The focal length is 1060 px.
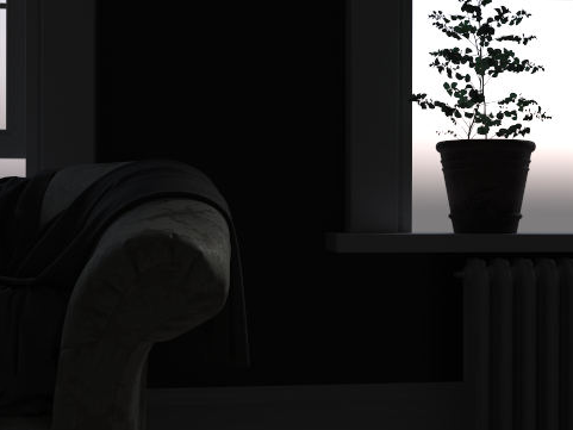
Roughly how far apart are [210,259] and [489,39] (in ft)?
6.14

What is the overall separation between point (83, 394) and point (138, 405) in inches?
7.4

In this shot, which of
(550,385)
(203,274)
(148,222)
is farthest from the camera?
(550,385)

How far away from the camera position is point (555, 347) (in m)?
3.74

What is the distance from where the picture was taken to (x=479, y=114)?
13.3 ft

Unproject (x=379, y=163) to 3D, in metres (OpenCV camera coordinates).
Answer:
(0.35, -0.19, 3.93)

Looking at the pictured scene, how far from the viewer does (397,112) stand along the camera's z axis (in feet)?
12.9

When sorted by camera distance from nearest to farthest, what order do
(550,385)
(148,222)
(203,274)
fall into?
(203,274), (148,222), (550,385)

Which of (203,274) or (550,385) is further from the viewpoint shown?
(550,385)

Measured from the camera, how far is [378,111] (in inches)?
155

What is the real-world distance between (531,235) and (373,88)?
2.62 feet

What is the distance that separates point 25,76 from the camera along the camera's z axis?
12.8 feet

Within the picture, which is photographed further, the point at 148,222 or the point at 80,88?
the point at 80,88

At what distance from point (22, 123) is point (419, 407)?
72.2 inches

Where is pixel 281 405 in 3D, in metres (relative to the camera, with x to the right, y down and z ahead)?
(-0.02, 0.72, 4.01)

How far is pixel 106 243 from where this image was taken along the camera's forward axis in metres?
2.44

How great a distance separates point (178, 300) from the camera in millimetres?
2325

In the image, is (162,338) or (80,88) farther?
(80,88)

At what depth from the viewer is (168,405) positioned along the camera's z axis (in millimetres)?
3972

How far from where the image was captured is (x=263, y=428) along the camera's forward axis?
4008 mm

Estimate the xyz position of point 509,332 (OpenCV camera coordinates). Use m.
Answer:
(0.79, 0.42, 3.72)

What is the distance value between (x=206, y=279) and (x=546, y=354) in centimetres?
187

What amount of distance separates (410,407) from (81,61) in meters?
1.79
